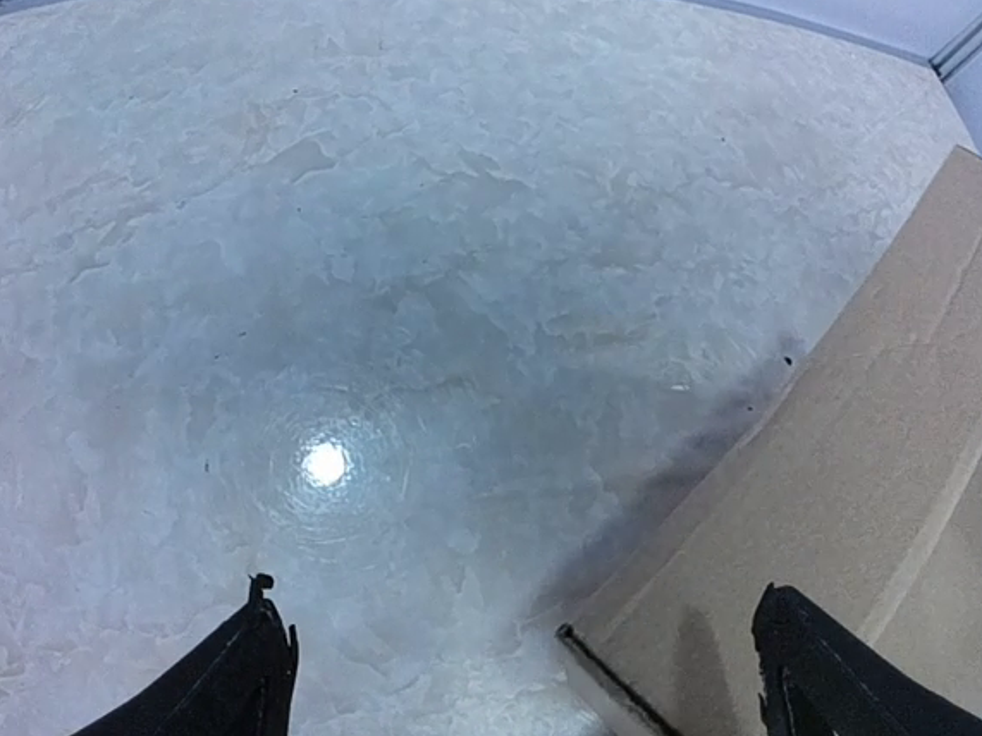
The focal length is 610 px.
**Question:** Is the box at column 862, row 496 left or right of the gripper, and by how much? Roughly is fine. Say it as you would aloud.
**Answer:** Nine centimetres right.

